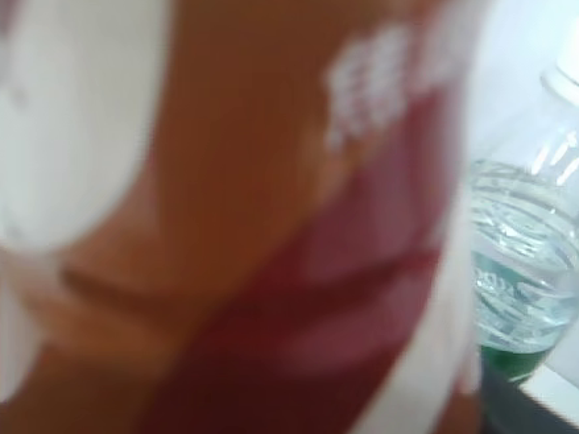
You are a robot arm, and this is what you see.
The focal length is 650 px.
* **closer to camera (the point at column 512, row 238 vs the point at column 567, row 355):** The point at column 512, row 238
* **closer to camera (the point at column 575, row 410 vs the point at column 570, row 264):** The point at column 570, row 264
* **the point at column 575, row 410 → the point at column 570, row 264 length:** 5.0 inches
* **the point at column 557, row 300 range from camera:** 8.2 inches
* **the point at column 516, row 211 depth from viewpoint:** 8.2 inches
